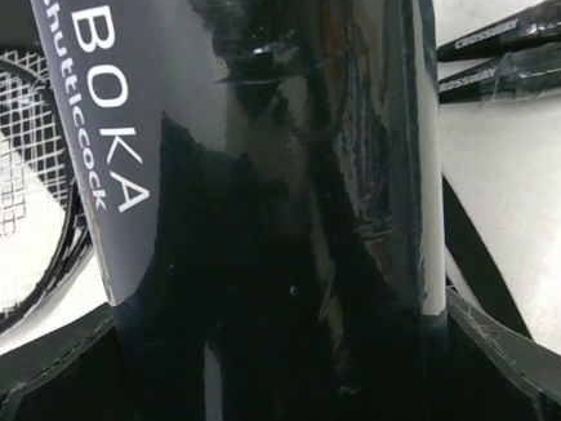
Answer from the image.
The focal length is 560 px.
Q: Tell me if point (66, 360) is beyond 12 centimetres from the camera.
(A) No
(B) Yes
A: A
